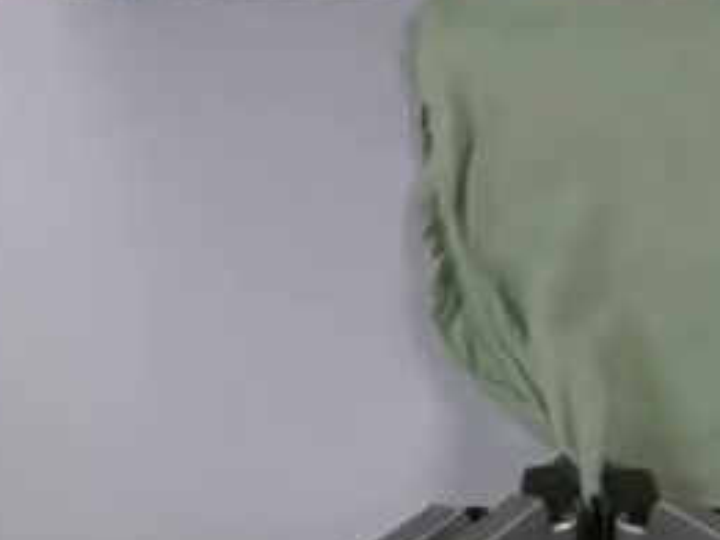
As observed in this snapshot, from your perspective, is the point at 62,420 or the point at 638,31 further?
the point at 638,31

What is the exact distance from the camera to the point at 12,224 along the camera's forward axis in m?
0.392

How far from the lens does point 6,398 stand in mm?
305

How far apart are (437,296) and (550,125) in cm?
13.9

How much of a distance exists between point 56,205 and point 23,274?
49mm

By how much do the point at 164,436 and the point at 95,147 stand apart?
202 mm

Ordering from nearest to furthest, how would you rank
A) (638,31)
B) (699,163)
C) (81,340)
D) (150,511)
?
(150,511) → (81,340) → (699,163) → (638,31)

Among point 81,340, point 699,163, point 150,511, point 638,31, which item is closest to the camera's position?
point 150,511

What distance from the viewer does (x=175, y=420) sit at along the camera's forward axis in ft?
0.950

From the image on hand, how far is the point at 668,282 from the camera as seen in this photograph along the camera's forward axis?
12.25 inches

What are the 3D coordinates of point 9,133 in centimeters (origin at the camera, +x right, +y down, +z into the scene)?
(-16.2, -6.5, 46.6)

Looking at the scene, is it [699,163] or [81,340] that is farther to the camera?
[699,163]

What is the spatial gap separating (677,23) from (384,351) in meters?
0.326

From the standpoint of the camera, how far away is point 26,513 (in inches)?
10.50

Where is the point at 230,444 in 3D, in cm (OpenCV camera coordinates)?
(-3.6, 5.1, 27.8)

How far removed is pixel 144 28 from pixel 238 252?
10.64 inches

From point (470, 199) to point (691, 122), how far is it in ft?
0.414

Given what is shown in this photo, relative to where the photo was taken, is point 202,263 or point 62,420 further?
point 202,263

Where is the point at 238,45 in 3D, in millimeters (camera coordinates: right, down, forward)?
(-67, -129, 541)

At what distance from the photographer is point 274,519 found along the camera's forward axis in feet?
0.831

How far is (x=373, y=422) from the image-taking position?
0.914 feet

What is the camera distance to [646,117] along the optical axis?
42.0cm

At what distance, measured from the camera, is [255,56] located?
52.7cm
